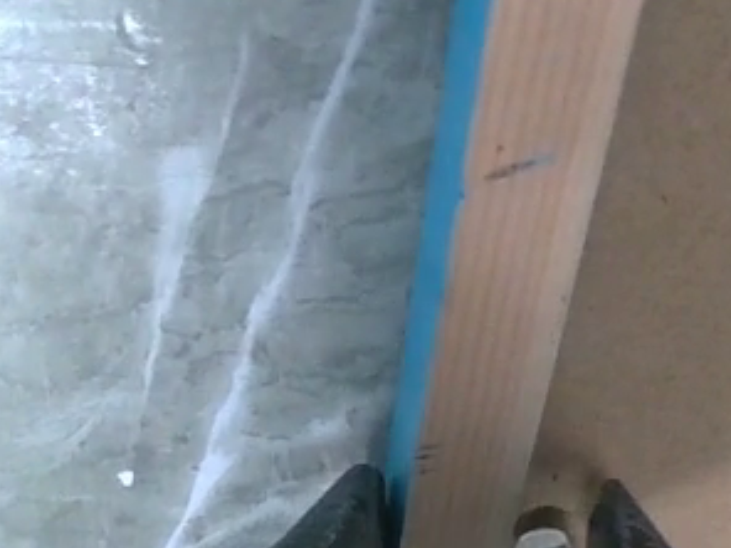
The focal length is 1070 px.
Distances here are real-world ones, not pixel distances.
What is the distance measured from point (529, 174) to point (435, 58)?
0.017 m

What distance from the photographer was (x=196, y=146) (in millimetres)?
127

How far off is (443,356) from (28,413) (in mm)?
57

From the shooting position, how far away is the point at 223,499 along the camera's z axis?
0.510 feet

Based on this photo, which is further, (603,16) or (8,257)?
(8,257)

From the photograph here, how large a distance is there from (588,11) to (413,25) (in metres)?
0.021

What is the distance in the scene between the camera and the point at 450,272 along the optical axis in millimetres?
121

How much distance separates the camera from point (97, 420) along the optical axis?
147mm

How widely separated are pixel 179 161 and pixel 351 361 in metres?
0.034

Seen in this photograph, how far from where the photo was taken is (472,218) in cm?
11.8

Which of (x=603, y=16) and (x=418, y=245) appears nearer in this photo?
(x=603, y=16)

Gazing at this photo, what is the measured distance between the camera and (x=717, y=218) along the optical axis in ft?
0.417

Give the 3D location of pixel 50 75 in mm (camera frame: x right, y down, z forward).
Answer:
(-33, -21, 122)

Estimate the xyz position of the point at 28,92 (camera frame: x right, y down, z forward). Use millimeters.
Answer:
(-35, -19, 123)

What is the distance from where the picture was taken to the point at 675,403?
14.1 centimetres

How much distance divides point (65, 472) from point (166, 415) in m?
0.017

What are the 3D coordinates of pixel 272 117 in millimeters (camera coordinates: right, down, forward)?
(-10, -17, 125)

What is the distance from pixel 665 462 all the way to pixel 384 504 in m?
0.041

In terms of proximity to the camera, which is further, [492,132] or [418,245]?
[418,245]

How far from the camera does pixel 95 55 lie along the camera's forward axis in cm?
12.1

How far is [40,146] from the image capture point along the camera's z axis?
0.415ft
